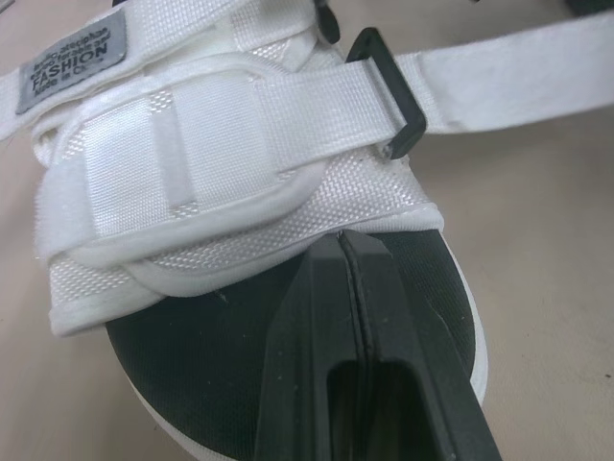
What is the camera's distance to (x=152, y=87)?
9.4 centimetres

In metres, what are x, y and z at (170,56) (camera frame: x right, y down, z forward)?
(-0.036, -0.045, 0.096)

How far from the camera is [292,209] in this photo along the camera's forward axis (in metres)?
0.092

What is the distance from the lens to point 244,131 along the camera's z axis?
0.088 meters

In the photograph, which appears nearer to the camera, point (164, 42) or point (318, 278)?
point (318, 278)

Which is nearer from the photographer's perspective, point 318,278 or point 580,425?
point 318,278

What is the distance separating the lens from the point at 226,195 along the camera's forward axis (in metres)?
0.088

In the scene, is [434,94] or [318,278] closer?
[318,278]

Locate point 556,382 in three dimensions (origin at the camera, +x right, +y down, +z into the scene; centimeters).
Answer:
(6.8, 4.1, 10.1)

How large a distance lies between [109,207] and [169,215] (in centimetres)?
1.7

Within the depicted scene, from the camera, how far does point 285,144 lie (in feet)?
0.295

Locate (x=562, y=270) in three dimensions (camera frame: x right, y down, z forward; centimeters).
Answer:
(7.7, 1.2, 11.3)

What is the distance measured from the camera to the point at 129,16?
0.324 ft

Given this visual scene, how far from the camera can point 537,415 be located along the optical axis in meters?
0.099

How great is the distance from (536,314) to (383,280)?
0.070m

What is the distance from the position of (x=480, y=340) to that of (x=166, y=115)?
0.338 ft

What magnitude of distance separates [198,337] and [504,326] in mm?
86

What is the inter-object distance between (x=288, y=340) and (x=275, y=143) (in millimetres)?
48

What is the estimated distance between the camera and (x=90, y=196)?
0.095 m

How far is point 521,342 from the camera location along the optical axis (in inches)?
4.19

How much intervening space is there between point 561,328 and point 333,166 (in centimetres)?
8.0
